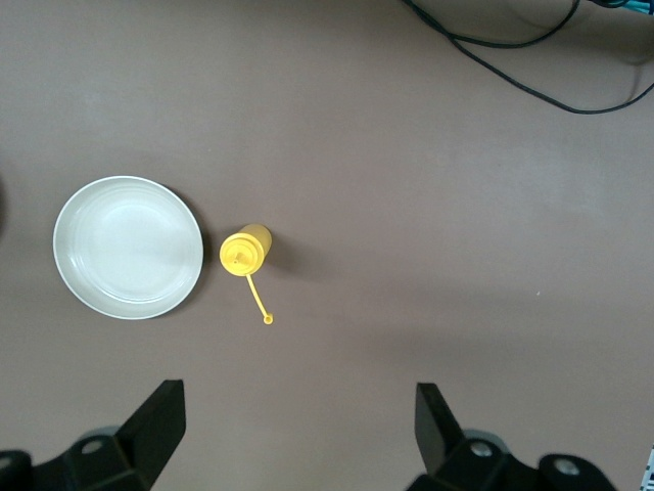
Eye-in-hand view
**Question:** What move in the plane perpendicular to the gripper's axis makes the tool tip face the yellow squeeze bottle head-on in centimetres?
**Answer:** left: 7.7, then up: 2.7

**Question:** Quick check: fingertips to the yellow squeeze bottle, along the approach axis, how far in centimetres?
**Answer:** 26.0

